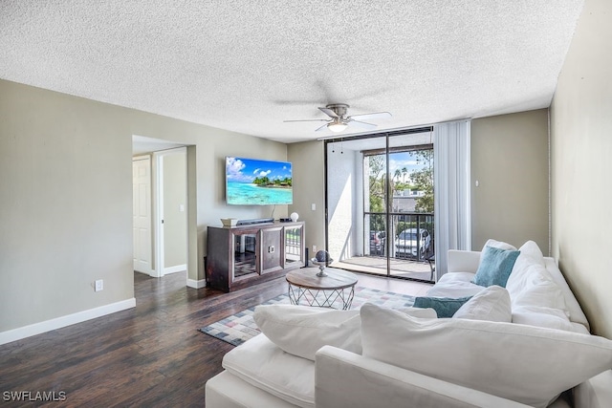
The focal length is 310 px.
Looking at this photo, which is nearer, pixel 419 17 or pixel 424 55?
pixel 419 17

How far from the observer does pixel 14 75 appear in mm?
2613

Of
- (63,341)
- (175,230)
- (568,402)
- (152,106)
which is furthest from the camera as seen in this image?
(175,230)

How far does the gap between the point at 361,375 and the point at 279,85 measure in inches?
99.9

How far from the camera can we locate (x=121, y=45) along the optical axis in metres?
2.11

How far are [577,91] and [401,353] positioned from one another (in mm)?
1994

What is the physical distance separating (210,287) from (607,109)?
4370 millimetres

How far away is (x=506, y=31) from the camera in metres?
1.94

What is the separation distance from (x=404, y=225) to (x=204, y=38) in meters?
4.74

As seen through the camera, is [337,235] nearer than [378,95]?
No

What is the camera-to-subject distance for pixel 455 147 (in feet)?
13.9

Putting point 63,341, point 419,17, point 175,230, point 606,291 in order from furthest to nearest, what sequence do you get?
point 175,230 > point 63,341 > point 419,17 > point 606,291

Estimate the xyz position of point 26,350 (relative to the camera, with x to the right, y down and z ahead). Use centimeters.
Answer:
(-237, 124, 259)

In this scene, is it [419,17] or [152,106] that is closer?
[419,17]

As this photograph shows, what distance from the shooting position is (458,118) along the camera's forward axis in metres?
4.15

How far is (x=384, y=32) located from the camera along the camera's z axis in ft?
6.41

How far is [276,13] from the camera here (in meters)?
1.76

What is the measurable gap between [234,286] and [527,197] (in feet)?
13.0

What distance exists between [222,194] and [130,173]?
139 centimetres

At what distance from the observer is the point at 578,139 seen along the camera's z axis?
6.18 feet

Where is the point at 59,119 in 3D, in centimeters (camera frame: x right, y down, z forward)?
(-246, -84, 306)

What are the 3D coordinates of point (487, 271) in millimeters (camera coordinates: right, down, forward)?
(1576, 590, 2662)

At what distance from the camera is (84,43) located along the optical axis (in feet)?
6.84
